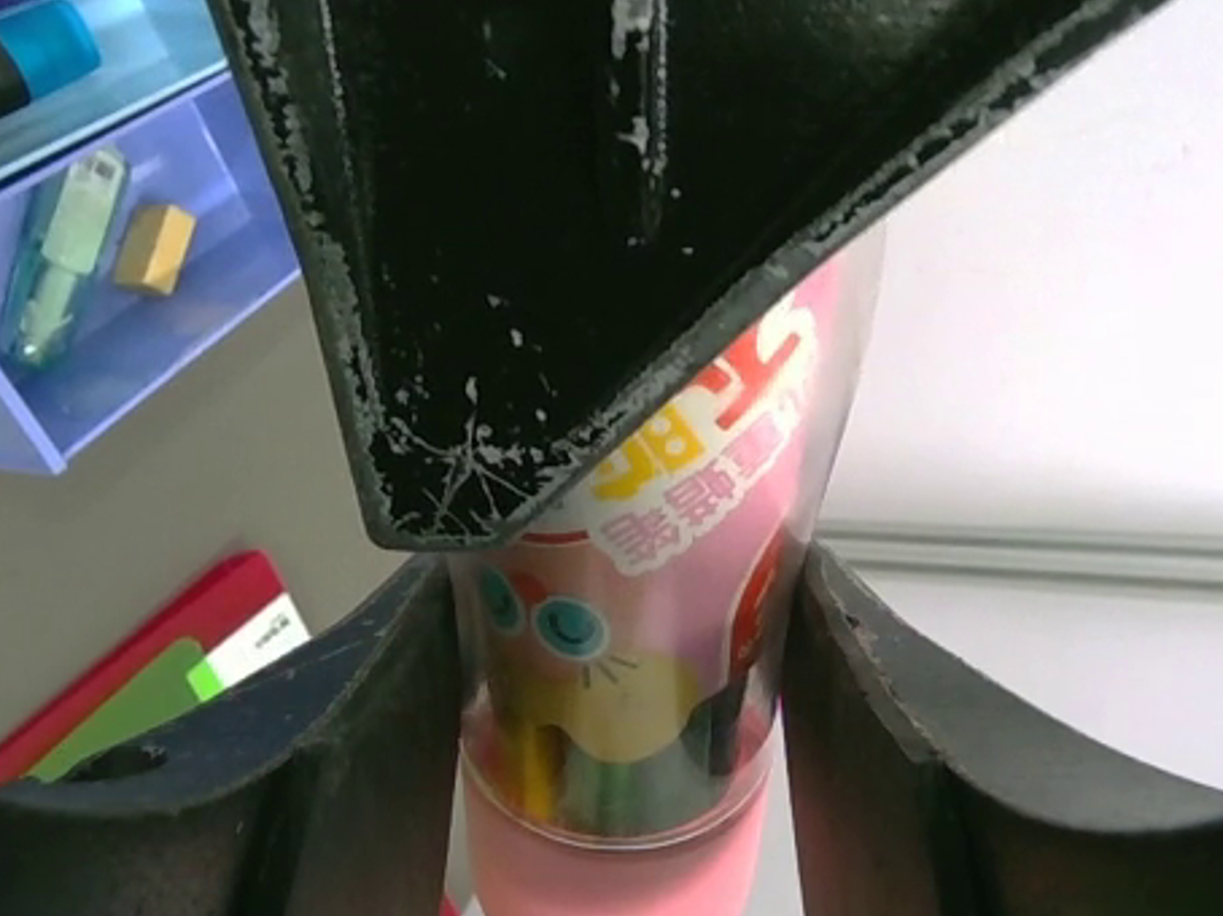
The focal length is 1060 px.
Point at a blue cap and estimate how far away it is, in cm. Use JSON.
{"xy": [47, 36], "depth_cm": 35.8}
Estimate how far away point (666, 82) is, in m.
0.068
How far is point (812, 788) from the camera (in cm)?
11.6
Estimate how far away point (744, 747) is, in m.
0.126
